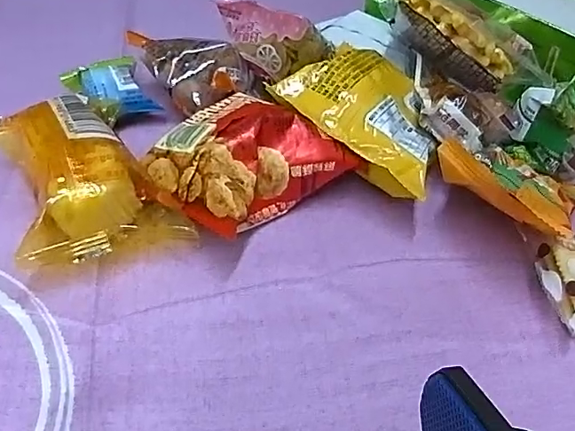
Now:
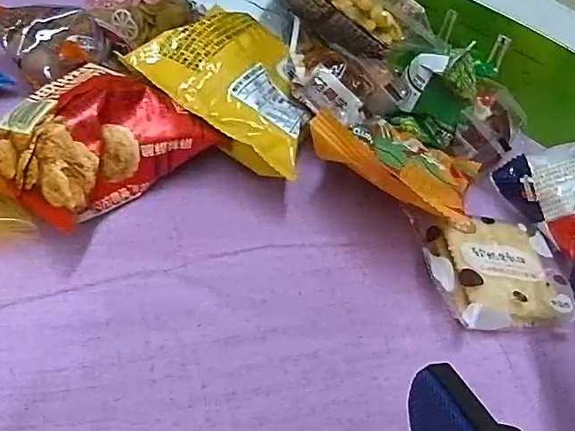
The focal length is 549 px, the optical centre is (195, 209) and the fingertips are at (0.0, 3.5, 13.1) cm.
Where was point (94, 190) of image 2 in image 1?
[252, 204]
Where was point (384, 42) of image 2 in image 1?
[497, 76]
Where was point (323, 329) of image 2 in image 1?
[449, 332]
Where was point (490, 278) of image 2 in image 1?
out of view
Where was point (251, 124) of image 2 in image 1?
[386, 150]
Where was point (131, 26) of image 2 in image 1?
[276, 60]
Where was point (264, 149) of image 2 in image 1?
[398, 172]
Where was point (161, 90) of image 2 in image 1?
[306, 118]
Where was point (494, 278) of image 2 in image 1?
out of view
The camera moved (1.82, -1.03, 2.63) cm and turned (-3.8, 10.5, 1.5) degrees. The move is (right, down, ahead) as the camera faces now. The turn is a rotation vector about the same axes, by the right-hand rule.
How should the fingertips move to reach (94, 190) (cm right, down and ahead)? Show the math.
Same point in image 1: (252, 204)
Lens distortion: small
Corrected for the turn = (252, 204) rotated by (3.8, -10.5, -1.5) degrees = (150, 167)
Disparity in x = 150 - 94 = 56 px
Pixels from centre = 150 - 195 = -45 px
Depth = (focal length * move right - pixels from centre * move ahead) / disparity = (549 * 1.82 - (-45) * 2.63) / 56 = (999.18 - (-118.35)) / 56 = 1117.53 / 56 = 20.0 cm
Right of the camera = (x - centre x) * depth / focal length = (94 - 195) * 20.0 / 549 = -3.7 cm
Down from the camera = (y - centre y) * depth / focal length = (190 - 209) * 20.0 / 549 = -0.7 cm
Offset = (right, down, depth) - fingertips = (-3.7, -0.7, 20.0) - (0.0, 3.5, 13.1) = (-3.7, -4.2, 6.9) cm
Would closing now pinch that exact spot? no
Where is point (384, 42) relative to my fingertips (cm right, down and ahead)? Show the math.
Same point in image 1: (497, 76)
Lens distortion: too large to triangulate
Depth: about 24.8 cm
Right of the camera: about 9.3 cm
Down from the camera: about -8.2 cm
Offset = (right, down, depth) - fingertips = (9.3, -8.2, 24.8) - (0.0, 3.5, 13.1) = (9.3, -11.7, 11.7) cm
Would closing now pinch that exact spot? no
